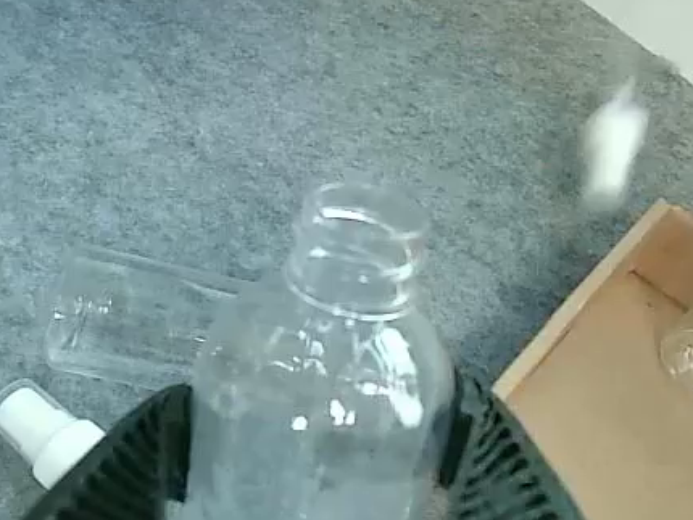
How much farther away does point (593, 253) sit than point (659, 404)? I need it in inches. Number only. 1.9
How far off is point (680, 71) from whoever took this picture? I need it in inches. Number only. 17.7
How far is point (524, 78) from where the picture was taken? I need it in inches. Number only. 16.1
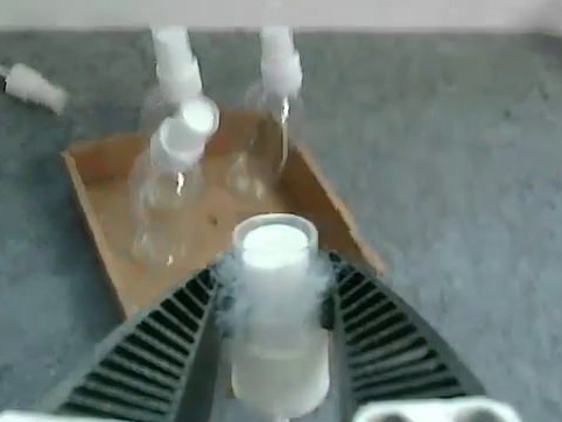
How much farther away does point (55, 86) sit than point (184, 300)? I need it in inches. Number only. 10.5
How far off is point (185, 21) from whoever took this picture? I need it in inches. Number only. 18.5
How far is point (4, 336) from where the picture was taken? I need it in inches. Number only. 11.5
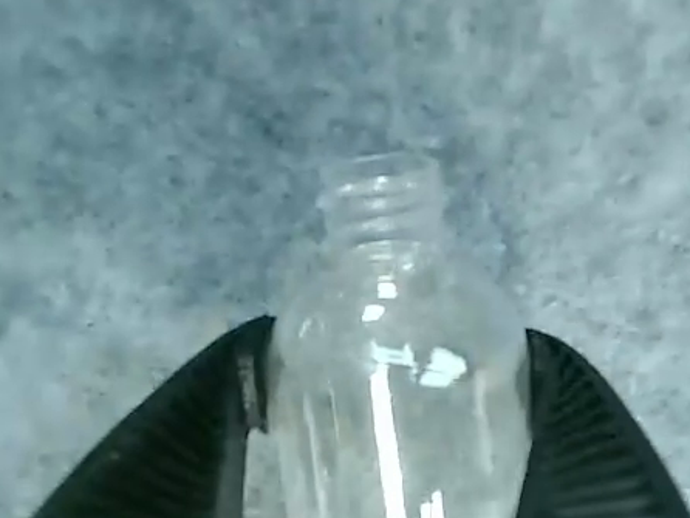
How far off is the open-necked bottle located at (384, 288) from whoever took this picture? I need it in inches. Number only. 4.8
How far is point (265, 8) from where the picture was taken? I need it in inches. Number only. 4.2
